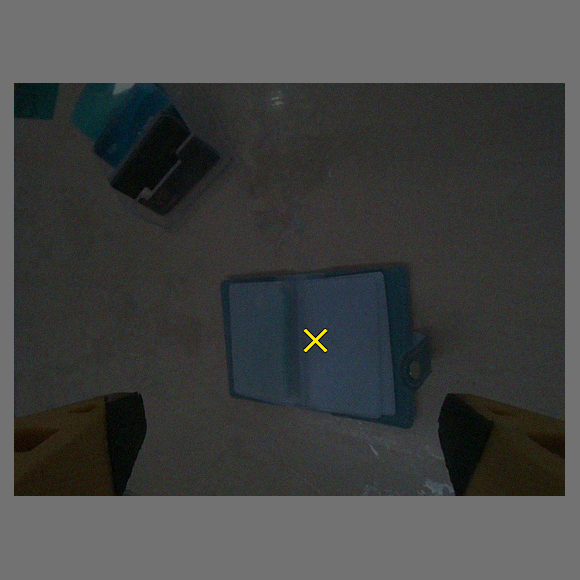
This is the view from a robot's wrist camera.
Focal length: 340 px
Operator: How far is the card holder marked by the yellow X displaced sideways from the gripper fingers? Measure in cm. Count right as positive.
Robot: +1.8
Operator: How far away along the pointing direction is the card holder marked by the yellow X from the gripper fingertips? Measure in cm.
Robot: 13.6
